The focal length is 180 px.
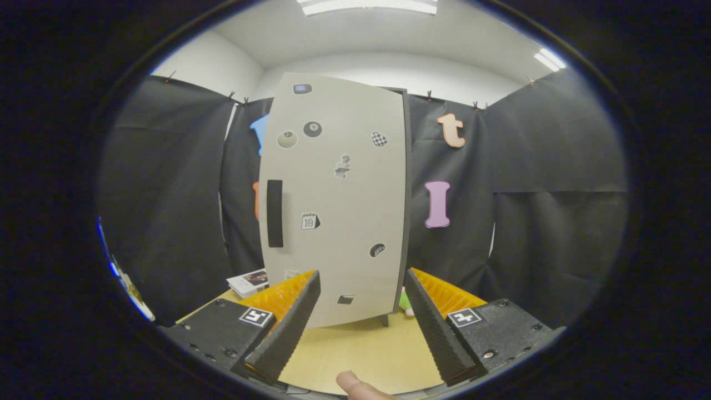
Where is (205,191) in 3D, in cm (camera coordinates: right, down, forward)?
(-97.4, -11.3, 82.1)

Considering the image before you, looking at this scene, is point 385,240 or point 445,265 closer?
point 385,240

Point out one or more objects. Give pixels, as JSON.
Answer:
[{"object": "light wooden table", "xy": [361, 350]}, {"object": "shoe cabinet", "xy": [333, 200]}, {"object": "dark vertical handle", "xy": [275, 213]}]

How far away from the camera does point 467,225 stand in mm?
1017

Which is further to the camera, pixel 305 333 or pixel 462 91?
pixel 462 91

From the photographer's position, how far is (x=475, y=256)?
3.363 ft

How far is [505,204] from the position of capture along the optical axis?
87.9cm

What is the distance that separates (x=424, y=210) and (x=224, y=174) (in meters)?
1.30

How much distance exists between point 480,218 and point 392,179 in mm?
890

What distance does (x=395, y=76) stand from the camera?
54.68 inches

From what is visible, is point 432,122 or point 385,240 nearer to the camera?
point 385,240

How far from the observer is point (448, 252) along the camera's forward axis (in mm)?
1031

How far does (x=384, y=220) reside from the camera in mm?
465

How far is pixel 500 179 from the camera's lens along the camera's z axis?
0.91m

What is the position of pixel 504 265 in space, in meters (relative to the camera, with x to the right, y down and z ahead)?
(0.912, 0.426, 0.836)

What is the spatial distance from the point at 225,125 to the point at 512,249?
2117 millimetres

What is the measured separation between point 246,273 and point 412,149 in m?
1.42

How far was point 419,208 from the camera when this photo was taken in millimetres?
1000
